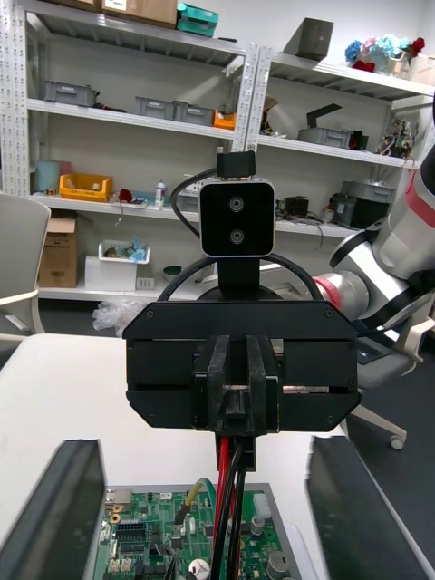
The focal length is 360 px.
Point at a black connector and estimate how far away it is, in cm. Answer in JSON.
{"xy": [244, 164], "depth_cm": 20.7}
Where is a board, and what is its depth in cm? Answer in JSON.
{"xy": [140, 526], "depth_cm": 33.3}
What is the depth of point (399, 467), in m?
1.562
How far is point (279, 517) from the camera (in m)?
0.368
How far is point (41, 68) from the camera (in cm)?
227.9
